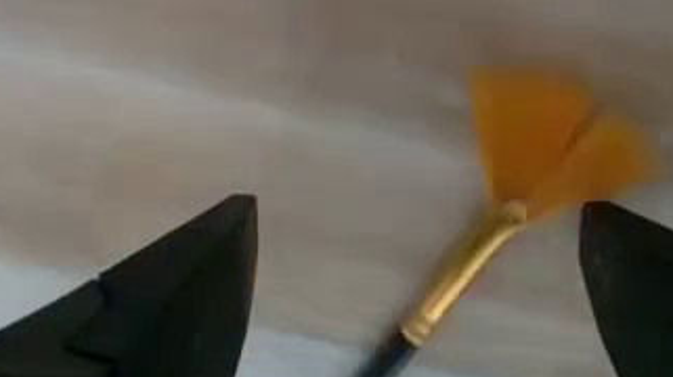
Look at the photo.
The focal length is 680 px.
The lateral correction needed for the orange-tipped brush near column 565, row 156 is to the right.
